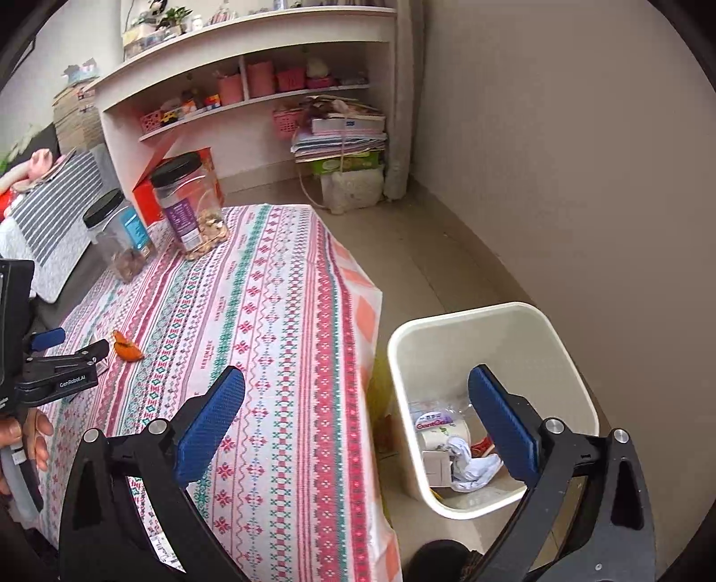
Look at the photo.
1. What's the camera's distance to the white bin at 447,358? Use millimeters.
363
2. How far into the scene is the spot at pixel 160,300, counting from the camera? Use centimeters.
35.5
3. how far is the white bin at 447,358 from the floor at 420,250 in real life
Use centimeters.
51.9
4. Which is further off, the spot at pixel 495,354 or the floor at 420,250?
floor at 420,250
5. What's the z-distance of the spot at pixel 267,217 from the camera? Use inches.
19.0
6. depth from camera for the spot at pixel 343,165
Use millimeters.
867
